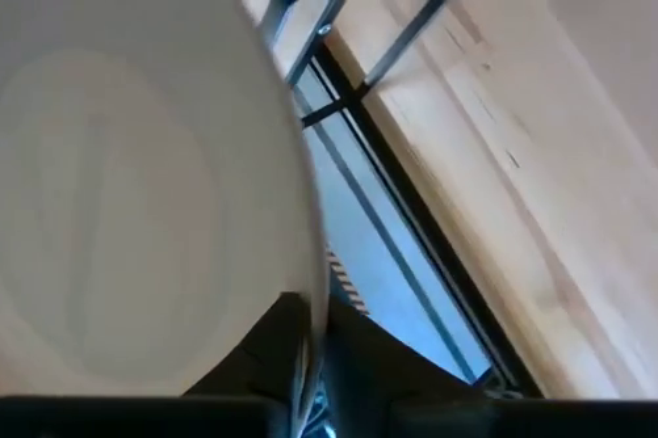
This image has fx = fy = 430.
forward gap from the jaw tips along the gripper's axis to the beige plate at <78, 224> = 4 cm.
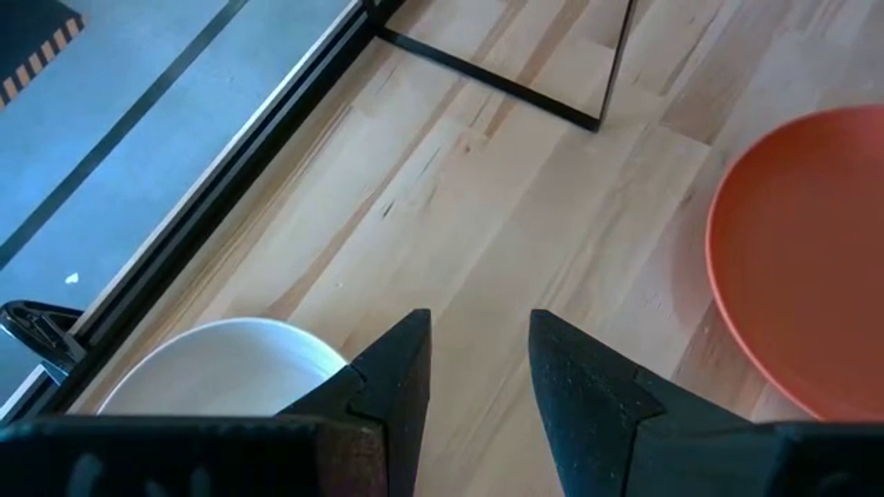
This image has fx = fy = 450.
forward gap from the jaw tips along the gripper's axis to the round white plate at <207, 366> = 16 cm.
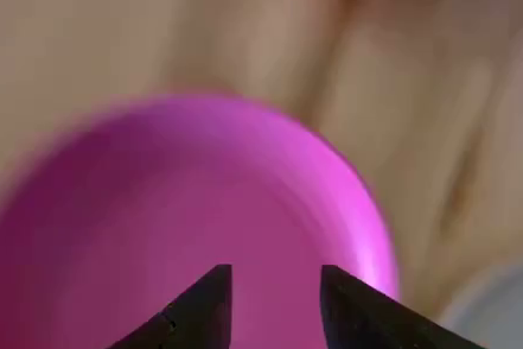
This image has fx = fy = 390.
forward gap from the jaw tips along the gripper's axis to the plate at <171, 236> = 8 cm.
